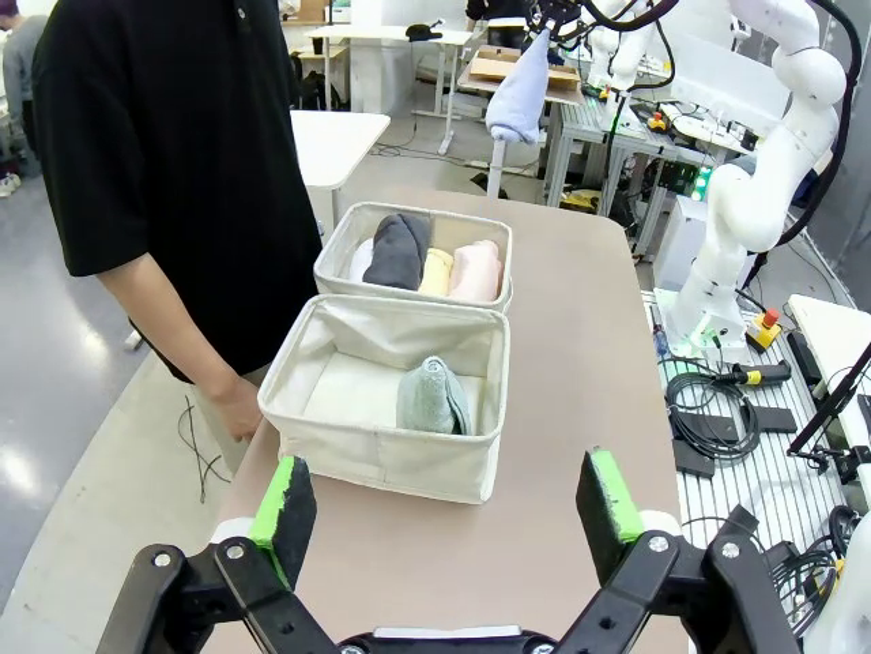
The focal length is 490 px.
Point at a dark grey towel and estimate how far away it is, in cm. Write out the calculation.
Pixel: (403, 235)
Edge pixels: (374, 246), (425, 257)
Span in pixels = √((425 − 374)² + (257 − 246)²) = 52 px
Physical span ≈ 8.2 cm
Depth = focal length × physical span ÷ span in pixels = 490 × 8.2 ÷ 52 = 77.3 cm
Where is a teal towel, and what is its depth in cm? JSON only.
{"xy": [433, 405], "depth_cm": 51.8}
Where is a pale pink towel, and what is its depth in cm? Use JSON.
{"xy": [477, 273], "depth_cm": 76.7}
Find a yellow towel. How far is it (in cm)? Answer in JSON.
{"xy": [440, 262], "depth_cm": 83.0}
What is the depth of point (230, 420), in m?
0.723
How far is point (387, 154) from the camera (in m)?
3.481
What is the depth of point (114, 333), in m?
1.958
